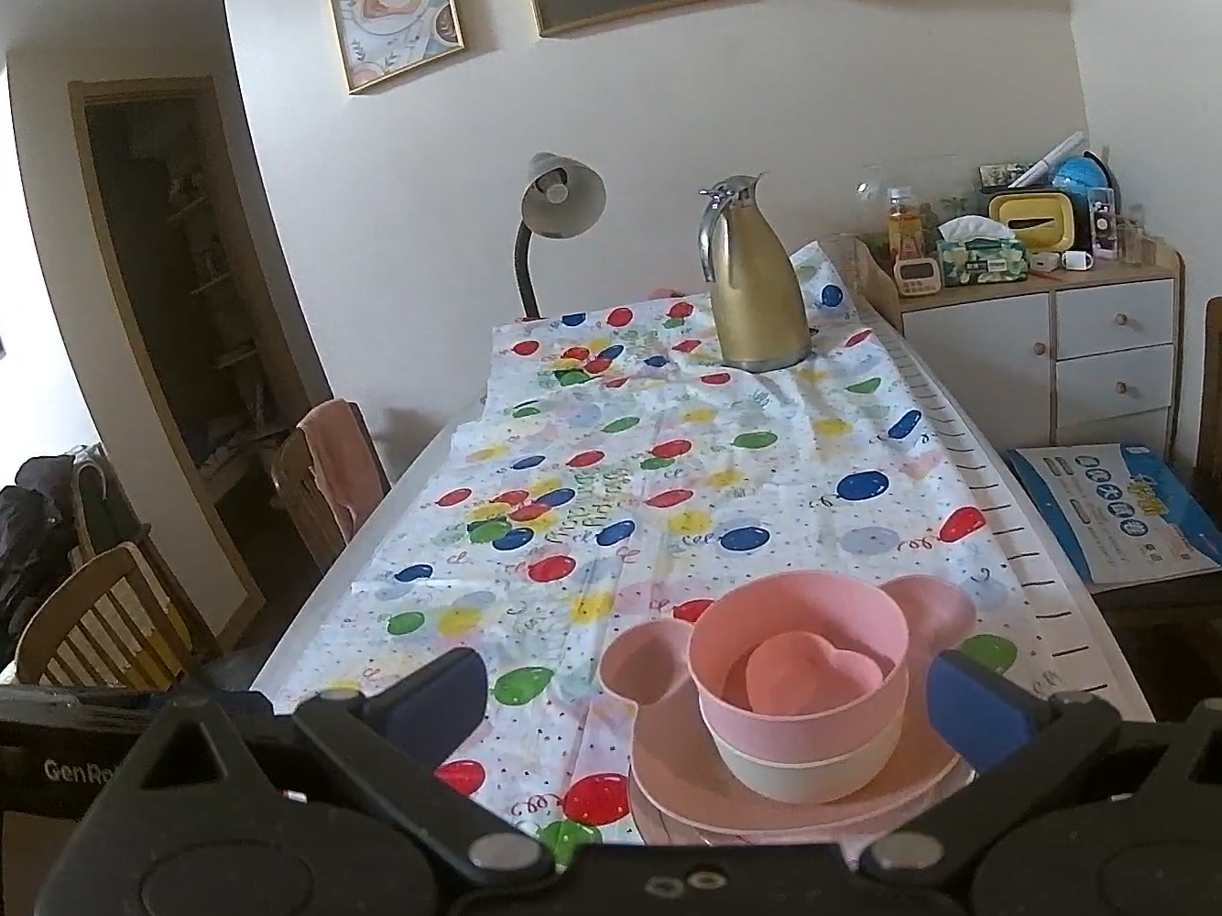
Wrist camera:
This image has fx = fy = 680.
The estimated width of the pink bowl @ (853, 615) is 11.3cm.
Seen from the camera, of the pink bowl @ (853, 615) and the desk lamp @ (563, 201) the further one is the desk lamp.
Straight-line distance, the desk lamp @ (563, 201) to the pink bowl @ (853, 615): 93.1cm.
